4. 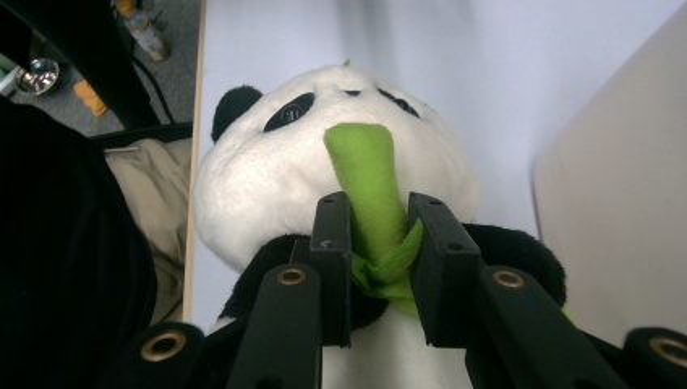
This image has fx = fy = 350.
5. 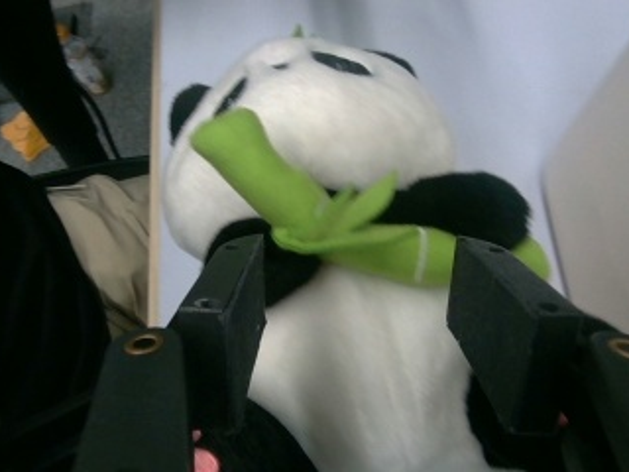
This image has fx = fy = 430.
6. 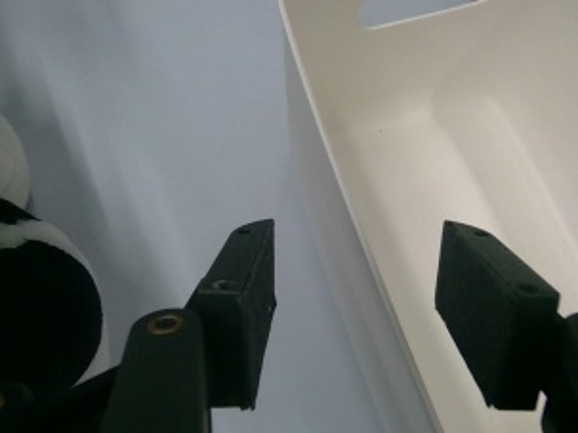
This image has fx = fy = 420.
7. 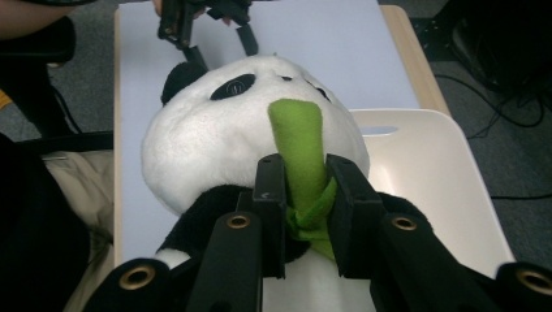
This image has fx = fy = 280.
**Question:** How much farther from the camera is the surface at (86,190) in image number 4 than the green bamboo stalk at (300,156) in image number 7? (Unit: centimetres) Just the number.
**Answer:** 21.4

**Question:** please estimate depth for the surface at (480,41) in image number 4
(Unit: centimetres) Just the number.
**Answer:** 29.1

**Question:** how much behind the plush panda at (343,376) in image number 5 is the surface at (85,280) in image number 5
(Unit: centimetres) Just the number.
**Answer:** 23.0

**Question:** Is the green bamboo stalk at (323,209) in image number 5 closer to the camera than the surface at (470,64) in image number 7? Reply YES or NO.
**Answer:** YES.

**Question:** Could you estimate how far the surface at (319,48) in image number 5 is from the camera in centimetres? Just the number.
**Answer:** 19.0

